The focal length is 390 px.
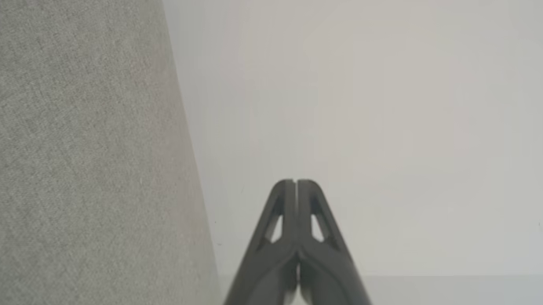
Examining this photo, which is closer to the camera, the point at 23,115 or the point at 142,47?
the point at 23,115

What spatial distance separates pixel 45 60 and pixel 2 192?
70 mm

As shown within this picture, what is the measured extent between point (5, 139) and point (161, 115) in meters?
0.17

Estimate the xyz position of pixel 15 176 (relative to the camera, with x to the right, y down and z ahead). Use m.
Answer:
(-0.119, 0.011, 0.187)

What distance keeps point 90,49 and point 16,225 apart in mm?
113

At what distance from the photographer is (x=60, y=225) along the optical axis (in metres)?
0.22

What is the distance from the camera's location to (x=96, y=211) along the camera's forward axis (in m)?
0.25

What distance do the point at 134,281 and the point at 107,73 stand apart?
0.16 m

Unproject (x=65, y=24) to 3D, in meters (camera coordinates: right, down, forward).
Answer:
(-0.116, -0.072, 0.221)

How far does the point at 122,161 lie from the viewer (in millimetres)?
281

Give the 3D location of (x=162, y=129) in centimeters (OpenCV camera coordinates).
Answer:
(-9.7, -2.1, 35.6)

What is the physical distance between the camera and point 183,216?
1.358ft

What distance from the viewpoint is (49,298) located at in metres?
0.21

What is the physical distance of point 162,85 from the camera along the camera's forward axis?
0.36 metres

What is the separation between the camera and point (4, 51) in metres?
0.18

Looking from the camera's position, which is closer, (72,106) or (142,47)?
(72,106)

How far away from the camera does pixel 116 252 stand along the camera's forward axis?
0.28m

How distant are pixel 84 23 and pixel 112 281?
0.554 feet

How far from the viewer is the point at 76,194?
231 millimetres

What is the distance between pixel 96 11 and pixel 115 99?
59 millimetres
